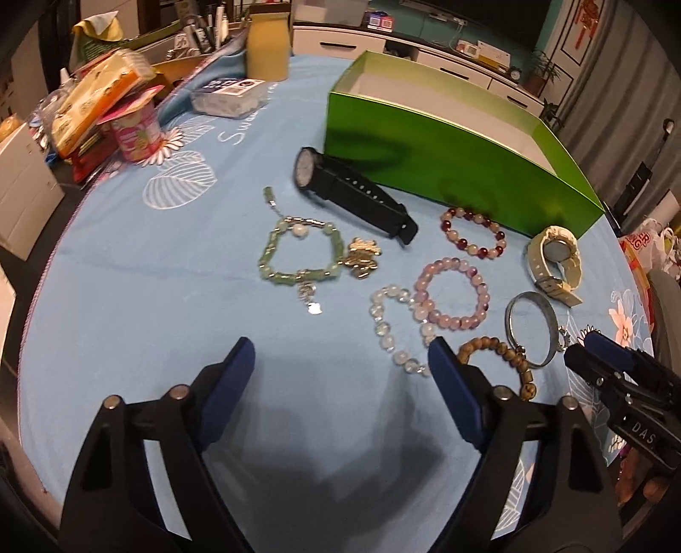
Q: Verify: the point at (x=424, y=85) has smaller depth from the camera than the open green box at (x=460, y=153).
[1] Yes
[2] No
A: [2] No
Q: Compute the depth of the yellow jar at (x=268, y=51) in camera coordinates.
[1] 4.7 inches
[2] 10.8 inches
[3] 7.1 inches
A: [2] 10.8 inches
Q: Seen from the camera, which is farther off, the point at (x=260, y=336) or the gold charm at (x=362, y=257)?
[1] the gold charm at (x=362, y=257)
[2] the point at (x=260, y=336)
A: [1] the gold charm at (x=362, y=257)
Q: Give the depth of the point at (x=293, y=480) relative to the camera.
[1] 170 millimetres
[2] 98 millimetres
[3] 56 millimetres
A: [2] 98 millimetres
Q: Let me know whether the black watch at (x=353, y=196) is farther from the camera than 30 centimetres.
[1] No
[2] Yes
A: [1] No
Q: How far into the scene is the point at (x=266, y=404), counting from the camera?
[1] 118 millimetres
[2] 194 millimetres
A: [1] 118 millimetres
